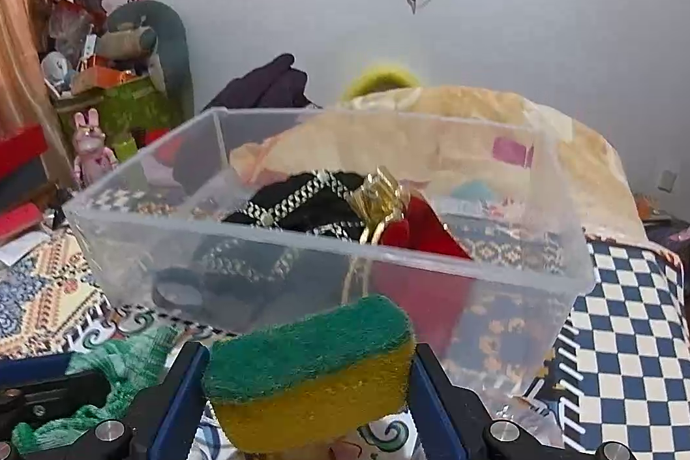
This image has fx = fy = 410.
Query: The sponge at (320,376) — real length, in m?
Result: 0.057 m
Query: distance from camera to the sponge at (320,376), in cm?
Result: 10.2 cm
